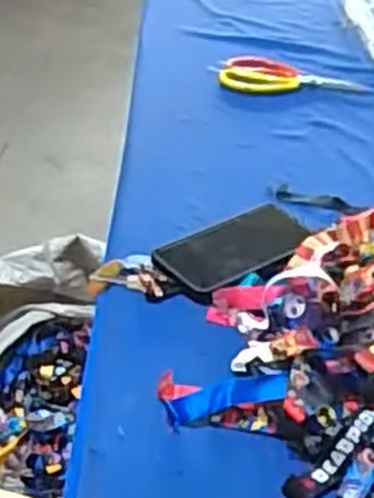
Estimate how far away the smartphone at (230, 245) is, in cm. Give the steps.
Opposite edges: (168, 278), (301, 223)
Actual span across the view ≈ 14.0 cm
Apparent span = √((301 - 168)² + (278 - 223)²) = 144 px
Focal length ≈ 840 px
Depth = focal length · actual span / apparent span = 840 · 14.0 / 144 = 81.7 cm
